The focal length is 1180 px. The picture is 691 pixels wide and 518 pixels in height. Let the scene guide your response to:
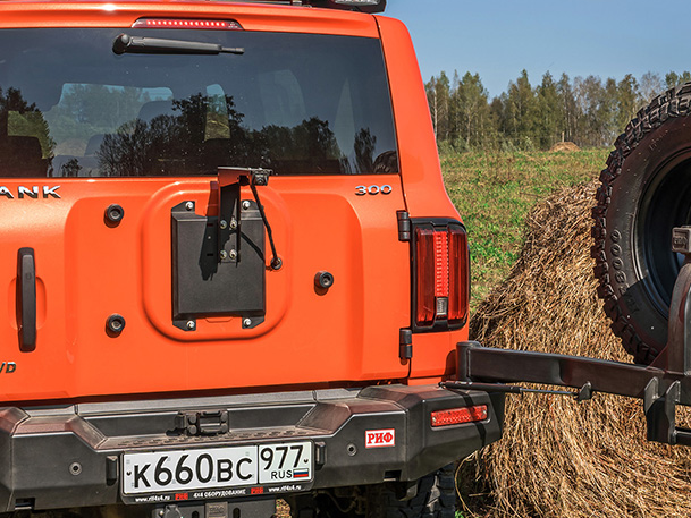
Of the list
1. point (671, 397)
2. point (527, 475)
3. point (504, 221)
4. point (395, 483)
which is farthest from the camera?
point (504, 221)

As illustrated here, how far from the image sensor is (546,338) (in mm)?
5955

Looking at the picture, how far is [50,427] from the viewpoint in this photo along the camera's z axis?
142 inches

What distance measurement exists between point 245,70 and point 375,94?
0.48 meters

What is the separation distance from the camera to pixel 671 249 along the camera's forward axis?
14.1 ft

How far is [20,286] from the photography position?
3.66 metres

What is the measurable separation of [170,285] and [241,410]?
48cm

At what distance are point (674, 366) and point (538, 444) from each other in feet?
7.05

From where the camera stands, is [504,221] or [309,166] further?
[504,221]

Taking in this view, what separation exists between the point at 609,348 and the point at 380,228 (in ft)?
7.61

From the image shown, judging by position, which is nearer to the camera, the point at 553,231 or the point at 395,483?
the point at 395,483

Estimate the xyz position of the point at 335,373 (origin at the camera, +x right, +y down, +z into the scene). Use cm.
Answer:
(-4, 40, 409)

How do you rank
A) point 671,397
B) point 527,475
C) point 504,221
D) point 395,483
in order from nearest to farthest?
point 671,397 → point 395,483 → point 527,475 → point 504,221

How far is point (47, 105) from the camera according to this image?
383 cm

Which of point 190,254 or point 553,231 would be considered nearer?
point 190,254

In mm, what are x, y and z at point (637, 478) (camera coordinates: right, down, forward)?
(1419, 1071, 5751)

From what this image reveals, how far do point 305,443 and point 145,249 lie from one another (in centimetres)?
82

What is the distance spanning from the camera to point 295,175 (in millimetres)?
4090

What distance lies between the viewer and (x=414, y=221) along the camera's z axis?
4159 mm

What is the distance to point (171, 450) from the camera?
374 centimetres

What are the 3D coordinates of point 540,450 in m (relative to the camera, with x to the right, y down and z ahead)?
(0.94, 0.93, 5.70)

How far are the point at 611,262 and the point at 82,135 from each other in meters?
1.93

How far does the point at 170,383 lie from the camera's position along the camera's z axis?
3882 mm
